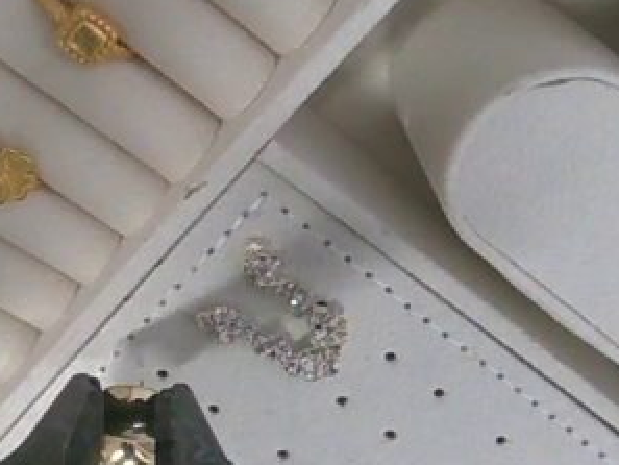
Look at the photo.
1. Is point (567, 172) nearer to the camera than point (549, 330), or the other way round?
Point (567, 172), I think.
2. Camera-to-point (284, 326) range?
Estimated at 6.1 in.
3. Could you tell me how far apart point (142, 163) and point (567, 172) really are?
Just about 2.5 in.
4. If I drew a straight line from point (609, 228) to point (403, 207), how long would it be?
roughly 1.3 in
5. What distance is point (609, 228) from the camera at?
Looks like 5.6 in.
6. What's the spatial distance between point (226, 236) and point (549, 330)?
Around 2.4 in, point to point.
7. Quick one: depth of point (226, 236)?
Depth: 5.7 in.
